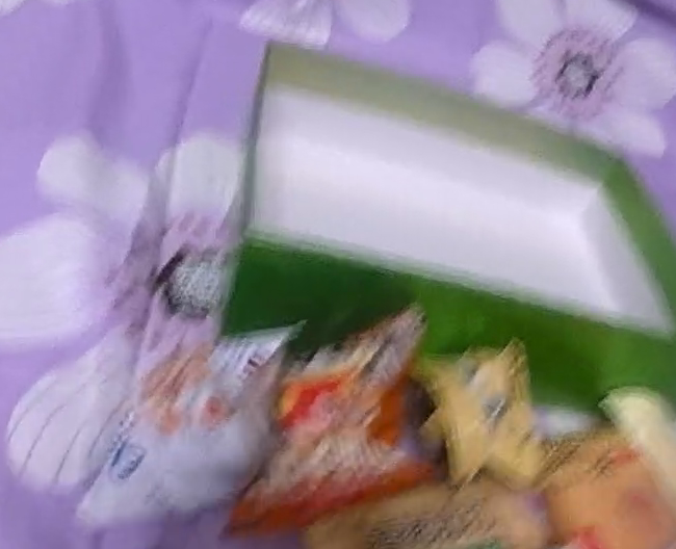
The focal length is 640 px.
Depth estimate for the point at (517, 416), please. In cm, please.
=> Roughly 24.9 centimetres.
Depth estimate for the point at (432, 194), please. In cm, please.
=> Roughly 43.5 centimetres.
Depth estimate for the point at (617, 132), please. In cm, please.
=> Roughly 63.0 centimetres.
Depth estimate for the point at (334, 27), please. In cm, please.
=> Roughly 61.4 centimetres.
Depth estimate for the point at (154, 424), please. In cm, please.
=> Roughly 20.2 centimetres.
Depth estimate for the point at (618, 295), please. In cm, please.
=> Roughly 41.6 centimetres.
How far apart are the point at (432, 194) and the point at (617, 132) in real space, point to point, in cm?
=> Roughly 32.1 centimetres.
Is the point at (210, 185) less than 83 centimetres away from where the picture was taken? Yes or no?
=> Yes.
